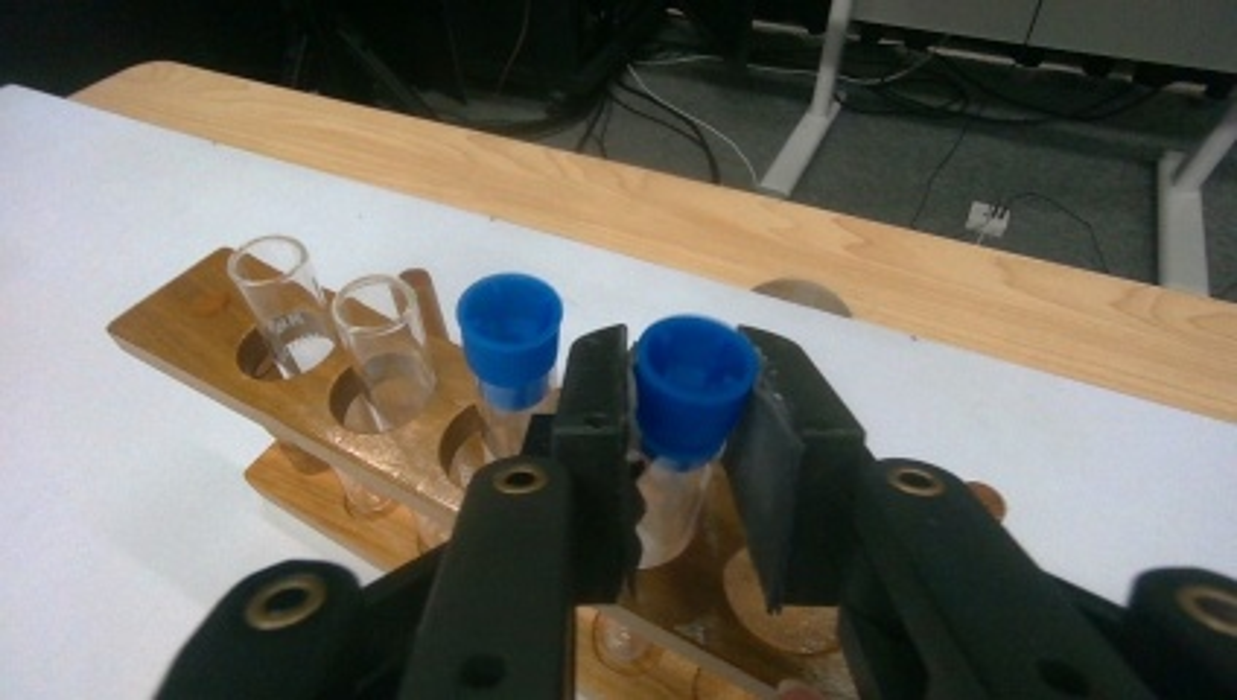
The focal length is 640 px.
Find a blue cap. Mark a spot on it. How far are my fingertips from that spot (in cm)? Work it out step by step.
Where the fingertips would meet: at (667, 386), depth ≈ 11.2 cm
Blue cap: at (698, 363), depth ≈ 8.3 cm
Forward = object depth - fingertip depth = 8.3 - 11.2 = -2.9 cm
Right of the fingertips ≈ 0.2 cm
Down from the fingertips ≈ -0.5 cm
Straight-line distance = sqrt(forward^2 + right^2 + down^2) = sqrt((-2.9)^2 + 0.2^2 + (-0.5)^2) = 2.9 cm
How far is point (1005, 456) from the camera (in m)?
0.219
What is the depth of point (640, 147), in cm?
154.3
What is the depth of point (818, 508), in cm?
7.3
